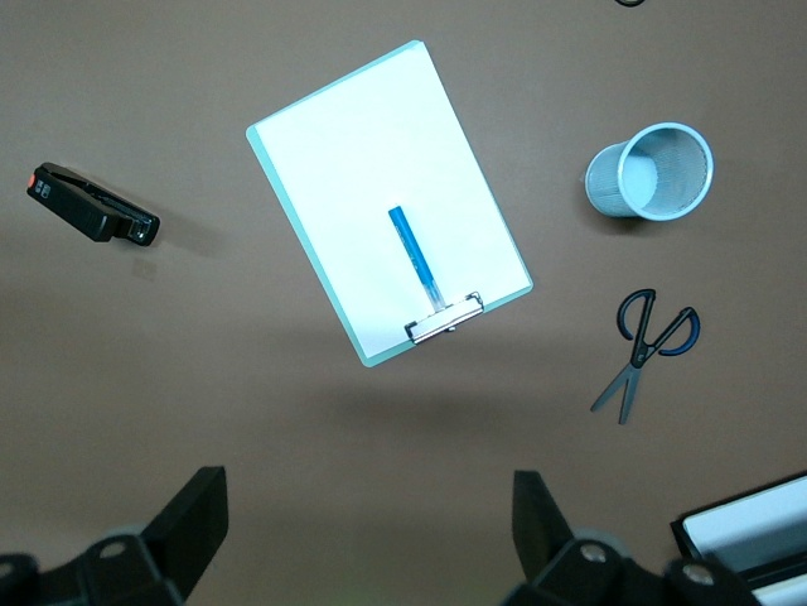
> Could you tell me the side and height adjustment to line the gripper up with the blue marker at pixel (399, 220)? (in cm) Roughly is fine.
1 centimeter right and 11 centimeters up, roughly.
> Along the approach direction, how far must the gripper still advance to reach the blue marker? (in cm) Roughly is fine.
I'd say 40 centimeters.
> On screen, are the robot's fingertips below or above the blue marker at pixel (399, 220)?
The robot's fingertips appear below the blue marker at pixel (399, 220) in the picture.
